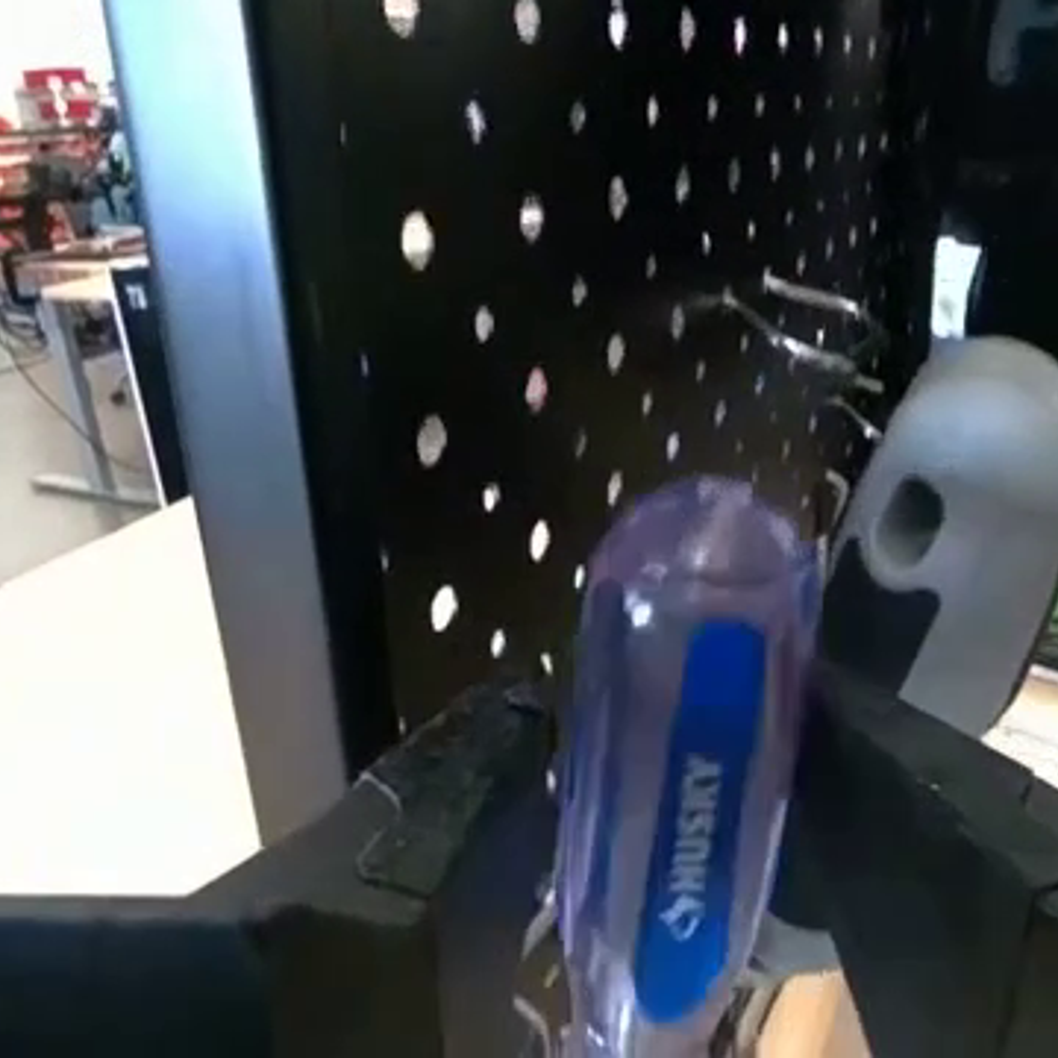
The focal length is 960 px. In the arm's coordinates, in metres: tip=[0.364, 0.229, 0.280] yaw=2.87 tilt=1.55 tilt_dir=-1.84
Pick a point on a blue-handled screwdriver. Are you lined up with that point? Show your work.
Blue-handled screwdriver: pixel (683, 780)
Where the gripper would land if lowered vertically: (681, 702)
Gap right in the image ≈ -0.001 m
Gap up in the image ≈ -0.012 m
Image right, in the arm's axes = (cos(yaw), sin(yaw)) = (cos(2.87), sin(2.87)) = (-0.963, 0.268)
Image up, in the arm's axes = (-sin(yaw), cos(yaw)) = (-0.268, -0.963)
Move = gap right × image right + gap up × image up = -0.001 × (-0.963, 0.268) + (-0.012) × (-0.268, -0.963) = (0.004, 0.011) m
New position = tip + move = (0.364, 0.229) + (0.004, 0.011) = (0.368, 0.240) m
Length of the move = √(0.004² + 0.011²) = 0.012 m
Lined up (within 0.02 m)? 0.012 < 0.02, so yes
